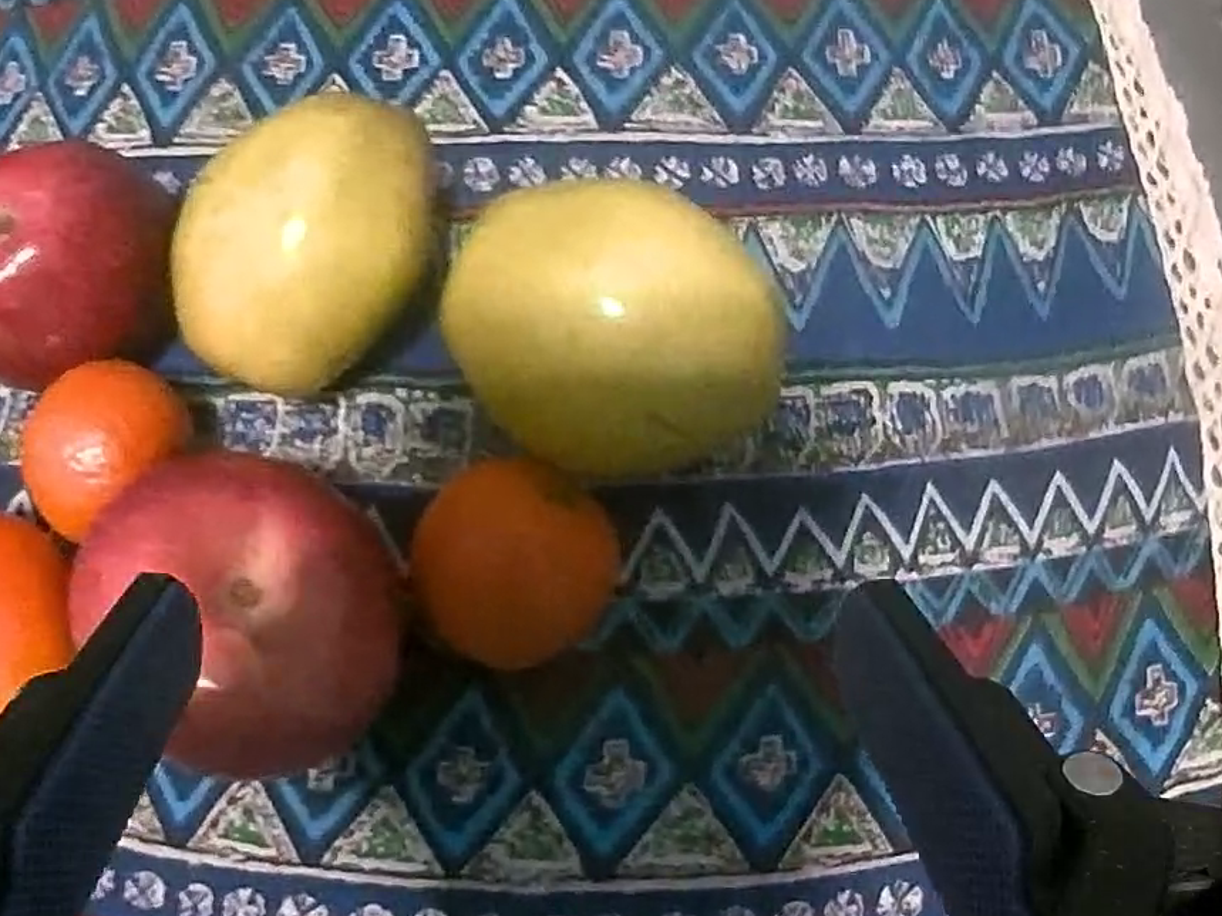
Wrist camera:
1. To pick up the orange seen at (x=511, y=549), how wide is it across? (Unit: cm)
Something like 4.3 cm.
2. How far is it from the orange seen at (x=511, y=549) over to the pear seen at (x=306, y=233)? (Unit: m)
approx 0.082 m
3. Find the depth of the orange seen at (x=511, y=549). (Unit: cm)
17.7 cm from the camera.
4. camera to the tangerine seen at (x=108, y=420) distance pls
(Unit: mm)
The depth is 193 mm.
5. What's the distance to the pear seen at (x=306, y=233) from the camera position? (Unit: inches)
I'd say 7.5 in.
